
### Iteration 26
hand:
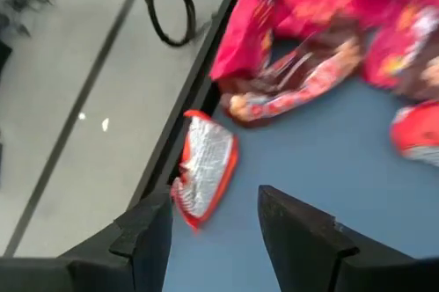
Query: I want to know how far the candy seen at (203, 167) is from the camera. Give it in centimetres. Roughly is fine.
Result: ~16 centimeters.

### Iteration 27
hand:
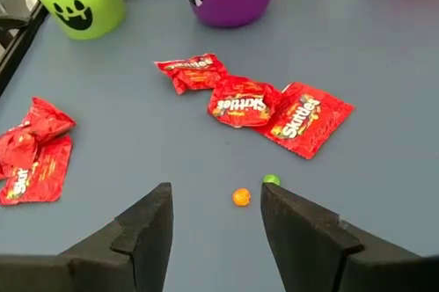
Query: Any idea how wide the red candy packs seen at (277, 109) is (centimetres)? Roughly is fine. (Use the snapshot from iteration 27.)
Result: ~6 centimeters.
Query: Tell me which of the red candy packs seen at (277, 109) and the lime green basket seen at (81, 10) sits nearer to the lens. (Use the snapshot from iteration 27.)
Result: The red candy packs.
